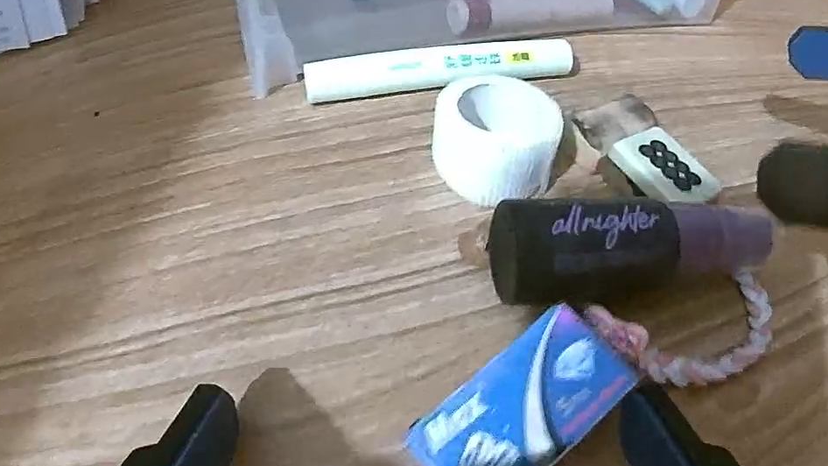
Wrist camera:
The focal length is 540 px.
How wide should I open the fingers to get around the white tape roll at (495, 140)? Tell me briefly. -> For the white tape roll at (495, 140), the width is 1.5 in.
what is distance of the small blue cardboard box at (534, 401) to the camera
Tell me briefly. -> The small blue cardboard box at (534, 401) has a depth from the camera of 4.2 in.
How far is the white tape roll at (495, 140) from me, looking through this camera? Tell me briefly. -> Measured from the camera, the white tape roll at (495, 140) is 5.8 in away.
